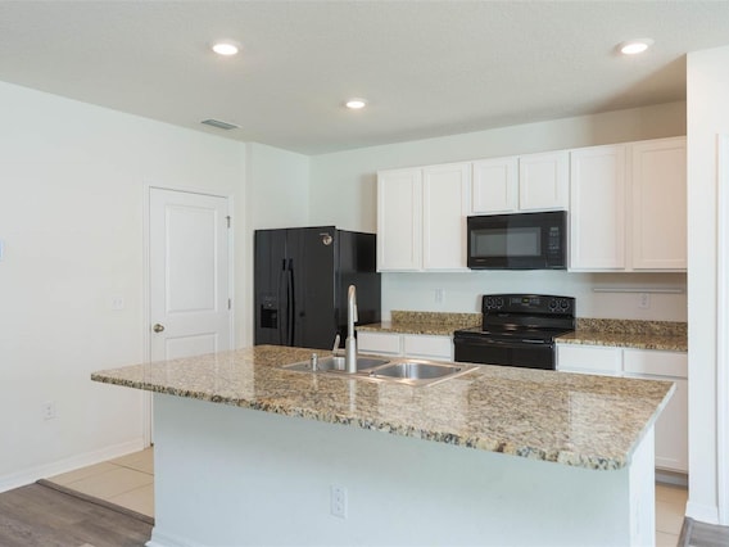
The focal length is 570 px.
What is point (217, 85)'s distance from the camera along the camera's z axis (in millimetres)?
3410

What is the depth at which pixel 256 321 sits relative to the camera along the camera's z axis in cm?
493

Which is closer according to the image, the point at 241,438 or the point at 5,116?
the point at 241,438

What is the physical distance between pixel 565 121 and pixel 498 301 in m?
1.42

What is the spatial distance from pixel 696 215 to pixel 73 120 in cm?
378

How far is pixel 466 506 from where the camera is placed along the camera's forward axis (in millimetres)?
1837

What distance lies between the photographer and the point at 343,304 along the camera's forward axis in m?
4.54

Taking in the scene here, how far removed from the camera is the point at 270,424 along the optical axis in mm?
2274

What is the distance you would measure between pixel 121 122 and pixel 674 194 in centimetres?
369

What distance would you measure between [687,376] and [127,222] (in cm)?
373

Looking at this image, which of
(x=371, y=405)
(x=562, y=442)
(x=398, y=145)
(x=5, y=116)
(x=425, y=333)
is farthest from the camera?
(x=398, y=145)

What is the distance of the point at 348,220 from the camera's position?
532 centimetres

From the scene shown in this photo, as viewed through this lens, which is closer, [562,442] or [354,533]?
[562,442]

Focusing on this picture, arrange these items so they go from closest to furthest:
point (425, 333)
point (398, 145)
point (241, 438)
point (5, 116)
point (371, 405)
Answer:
point (371, 405), point (241, 438), point (5, 116), point (425, 333), point (398, 145)

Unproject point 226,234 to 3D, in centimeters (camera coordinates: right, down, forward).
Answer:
(-117, -33, 484)

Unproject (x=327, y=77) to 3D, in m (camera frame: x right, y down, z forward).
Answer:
(-0.21, -1.13, 3.28)

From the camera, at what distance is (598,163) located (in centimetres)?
371

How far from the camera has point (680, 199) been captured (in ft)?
11.2

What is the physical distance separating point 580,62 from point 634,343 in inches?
64.4

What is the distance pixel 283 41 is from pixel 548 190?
209cm

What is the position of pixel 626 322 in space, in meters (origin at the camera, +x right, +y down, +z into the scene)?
(1.81, 0.34, 3.92)

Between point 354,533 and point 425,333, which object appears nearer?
point 354,533

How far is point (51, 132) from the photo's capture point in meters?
3.65
